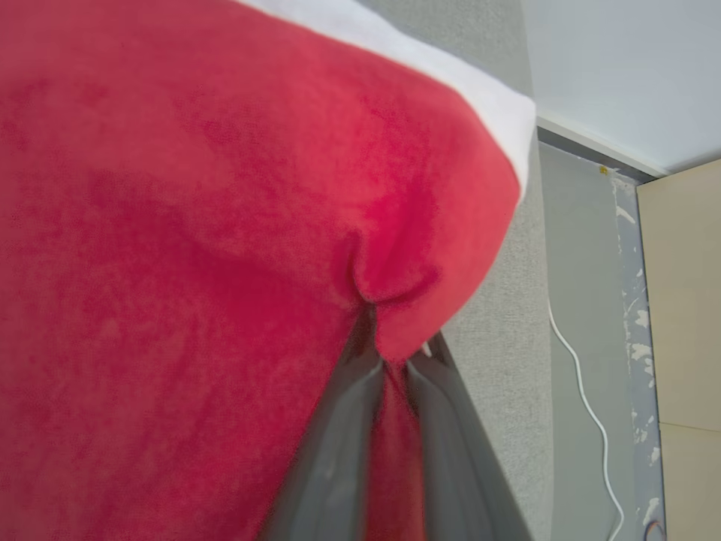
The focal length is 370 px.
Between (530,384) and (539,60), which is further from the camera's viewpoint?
(539,60)

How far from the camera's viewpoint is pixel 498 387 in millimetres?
196

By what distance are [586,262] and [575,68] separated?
15.30 inches

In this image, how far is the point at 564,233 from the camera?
0.71m

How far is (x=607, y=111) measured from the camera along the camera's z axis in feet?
1.93

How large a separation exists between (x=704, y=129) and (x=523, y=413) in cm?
74.4

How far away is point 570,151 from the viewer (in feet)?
2.37

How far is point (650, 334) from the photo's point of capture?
74.4 cm

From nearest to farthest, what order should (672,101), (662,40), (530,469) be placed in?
(530,469), (662,40), (672,101)

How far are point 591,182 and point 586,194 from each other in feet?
0.12

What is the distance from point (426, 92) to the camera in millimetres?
167

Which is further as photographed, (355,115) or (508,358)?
(508,358)

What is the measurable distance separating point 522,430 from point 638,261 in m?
0.89

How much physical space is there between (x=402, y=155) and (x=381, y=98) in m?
0.03

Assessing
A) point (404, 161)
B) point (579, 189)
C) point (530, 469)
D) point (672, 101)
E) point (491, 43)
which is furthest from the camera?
point (579, 189)

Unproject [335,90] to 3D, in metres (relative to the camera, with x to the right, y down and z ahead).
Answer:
(-0.010, -0.073, 0.157)

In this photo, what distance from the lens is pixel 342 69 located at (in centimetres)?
16.1

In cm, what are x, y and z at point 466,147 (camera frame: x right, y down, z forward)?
(4.6, -5.4, 16.0)

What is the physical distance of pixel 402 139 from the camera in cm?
16.1

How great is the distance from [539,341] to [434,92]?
157 millimetres

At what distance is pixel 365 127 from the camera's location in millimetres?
159

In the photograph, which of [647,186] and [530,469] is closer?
[530,469]

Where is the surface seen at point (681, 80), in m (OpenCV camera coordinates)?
(0.484, -0.292, 0.502)
